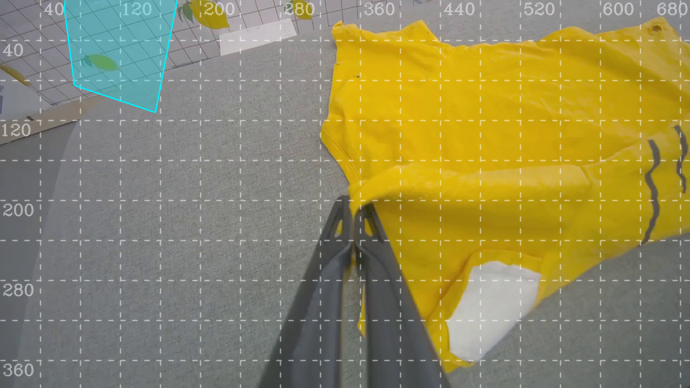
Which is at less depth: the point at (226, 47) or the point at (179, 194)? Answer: The point at (179, 194) is closer.
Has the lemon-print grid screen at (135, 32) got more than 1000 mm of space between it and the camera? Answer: no
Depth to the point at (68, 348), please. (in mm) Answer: Approximately 194 mm.
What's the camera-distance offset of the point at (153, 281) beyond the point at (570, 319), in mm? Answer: The point at (153, 281) sits 33 mm further back.
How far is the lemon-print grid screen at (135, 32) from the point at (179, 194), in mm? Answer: Approximately 734 mm.
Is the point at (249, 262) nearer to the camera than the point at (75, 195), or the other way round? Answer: Should be the point at (249, 262).
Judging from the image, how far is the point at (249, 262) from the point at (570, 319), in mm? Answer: 239 mm or so.
